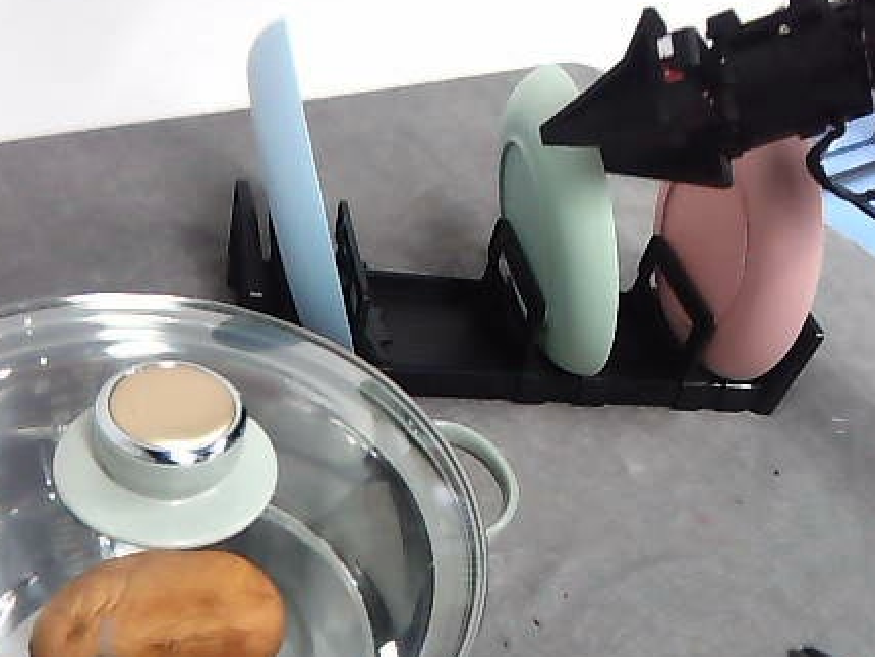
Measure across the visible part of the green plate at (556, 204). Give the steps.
True size ~ 19.6 cm
Opposite edges: (531, 71), (586, 375)
Size in pixels = sqrt((586 - 531)**2 + (375 - 71)**2) = 309 px
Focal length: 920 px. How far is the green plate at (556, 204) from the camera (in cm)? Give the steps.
Distance = focal length * true size / size in pixels = 920 * 19.6 / 309 = 58.4 cm
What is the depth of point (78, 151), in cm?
72.4
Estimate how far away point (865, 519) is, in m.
0.660
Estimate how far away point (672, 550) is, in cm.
58.8
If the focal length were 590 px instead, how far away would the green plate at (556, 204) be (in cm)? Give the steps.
Distance = focal length * true size / size in pixels = 590 * 19.6 / 309 = 37.4 cm
